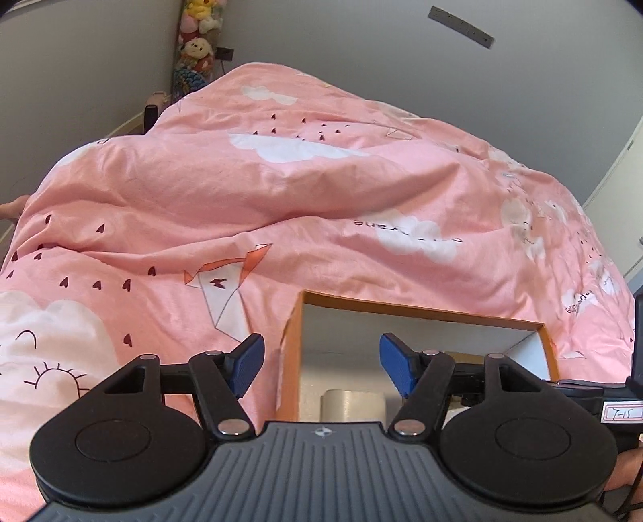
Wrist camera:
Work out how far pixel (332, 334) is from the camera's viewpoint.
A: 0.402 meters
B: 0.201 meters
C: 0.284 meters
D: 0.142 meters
C
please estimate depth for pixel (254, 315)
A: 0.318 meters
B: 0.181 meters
A
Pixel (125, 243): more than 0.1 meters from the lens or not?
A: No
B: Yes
B
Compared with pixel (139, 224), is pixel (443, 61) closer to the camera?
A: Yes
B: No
B
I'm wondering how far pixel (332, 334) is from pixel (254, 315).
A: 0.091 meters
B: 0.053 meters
A
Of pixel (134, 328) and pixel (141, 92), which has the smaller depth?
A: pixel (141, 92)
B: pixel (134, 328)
B
